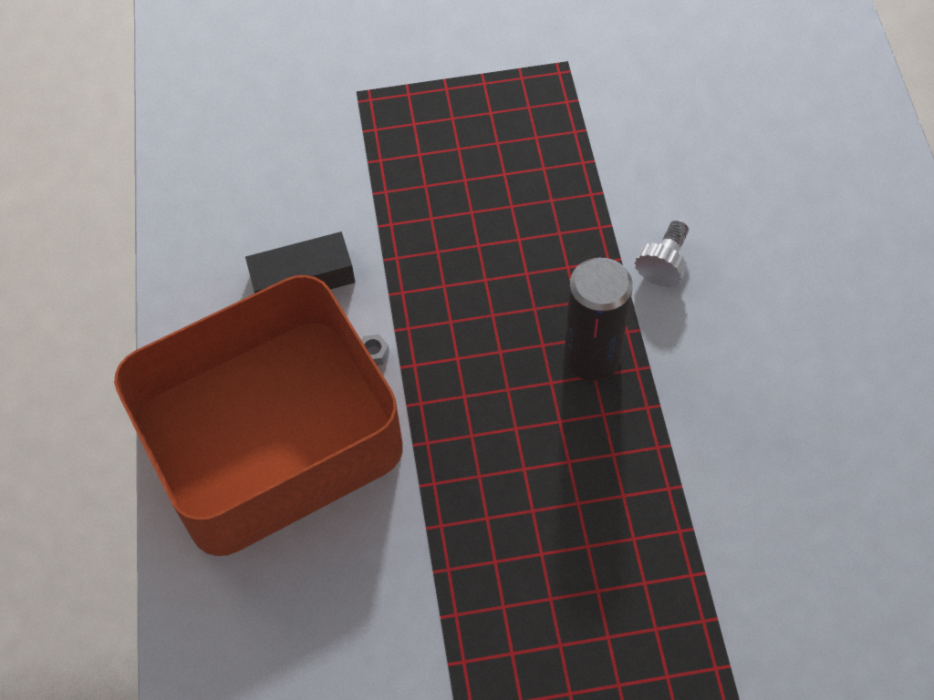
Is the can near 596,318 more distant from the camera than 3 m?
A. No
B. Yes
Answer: A.
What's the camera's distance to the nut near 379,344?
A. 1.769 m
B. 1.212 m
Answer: B.
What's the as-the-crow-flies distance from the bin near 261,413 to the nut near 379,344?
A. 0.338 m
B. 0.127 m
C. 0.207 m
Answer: B.
